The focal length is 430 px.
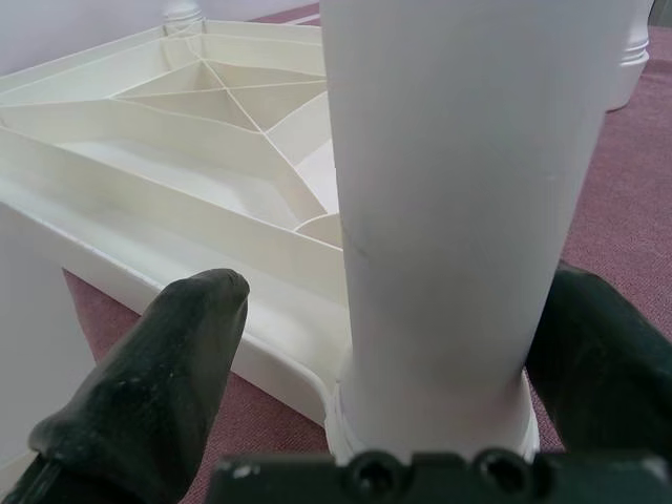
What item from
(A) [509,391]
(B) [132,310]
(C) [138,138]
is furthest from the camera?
(C) [138,138]

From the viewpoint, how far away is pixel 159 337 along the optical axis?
66 mm

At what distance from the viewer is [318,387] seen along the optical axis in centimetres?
11.5

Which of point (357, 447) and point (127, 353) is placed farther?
point (357, 447)

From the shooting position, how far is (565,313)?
7.2 centimetres

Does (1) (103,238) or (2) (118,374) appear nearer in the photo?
(2) (118,374)

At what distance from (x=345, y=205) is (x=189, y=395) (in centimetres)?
3.8

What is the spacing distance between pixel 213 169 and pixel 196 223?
7.2 cm

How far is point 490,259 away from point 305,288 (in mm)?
119

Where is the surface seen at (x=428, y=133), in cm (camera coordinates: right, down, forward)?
(1.2, -1.4, 5.5)

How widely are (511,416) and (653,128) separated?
29.6 cm

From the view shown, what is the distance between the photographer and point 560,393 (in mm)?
73

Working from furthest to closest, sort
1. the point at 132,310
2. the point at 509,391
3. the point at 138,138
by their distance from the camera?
the point at 138,138 > the point at 132,310 > the point at 509,391

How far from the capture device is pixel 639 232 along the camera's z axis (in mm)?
198

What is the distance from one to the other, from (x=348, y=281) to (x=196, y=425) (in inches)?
1.37

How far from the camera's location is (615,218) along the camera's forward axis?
0.678 ft

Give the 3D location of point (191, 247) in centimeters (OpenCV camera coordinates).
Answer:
(-6.8, 0.2, 20.0)

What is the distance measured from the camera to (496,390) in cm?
7.8

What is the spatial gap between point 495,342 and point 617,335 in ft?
0.06

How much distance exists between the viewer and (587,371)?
0.07 m

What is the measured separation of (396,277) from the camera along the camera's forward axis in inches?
2.56

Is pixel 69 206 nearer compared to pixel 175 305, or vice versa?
pixel 175 305

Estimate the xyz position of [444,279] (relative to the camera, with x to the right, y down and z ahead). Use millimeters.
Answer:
(16, 5, 62)
